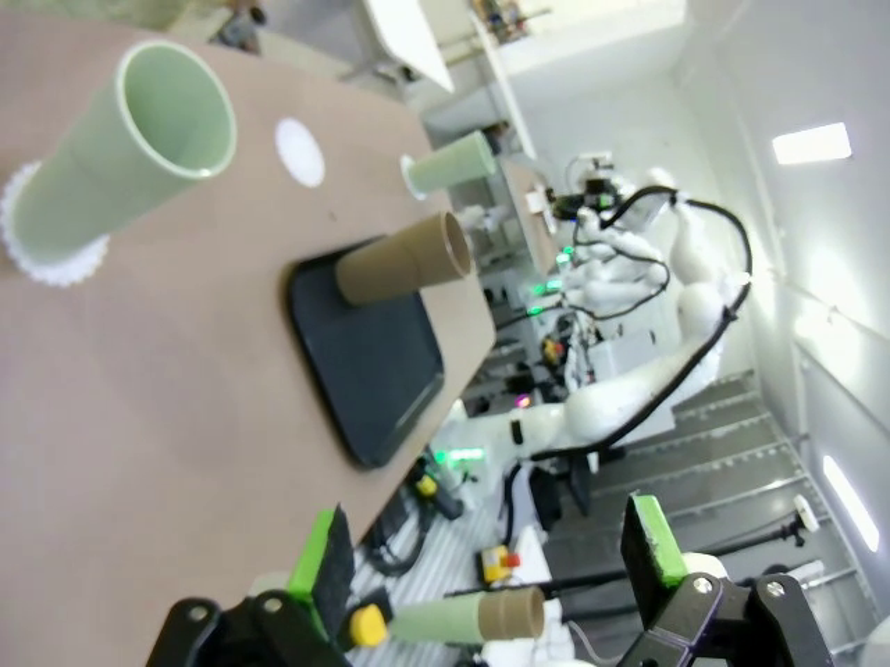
Question: Passing an item from the spot of the mint cup at <156, 132> to the spot of the brown cup at <427, 253>, which image direction does it move: right or left?
Answer: right

Question: Suppose someone rolled the brown cup at <427, 253> directly at the mint cup at <156, 132>. Would it head toward the right or left of the photo?
Answer: left

Question: If you ran a tape measure from the lens to each object, which of the mint cup at <156, 132> or the brown cup at <427, 253> would give the smaller reading?
Answer: the mint cup

